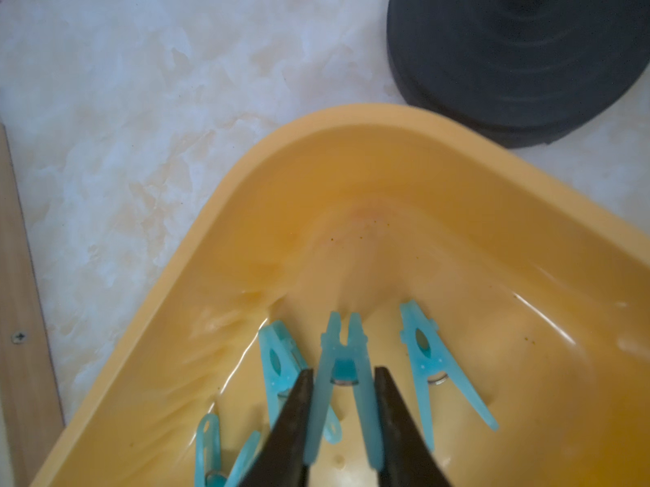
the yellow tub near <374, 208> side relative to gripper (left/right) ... Right.
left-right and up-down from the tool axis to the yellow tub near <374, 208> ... Right: 14 mm / up: 41 mm.
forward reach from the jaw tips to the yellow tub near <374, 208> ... 56 mm.
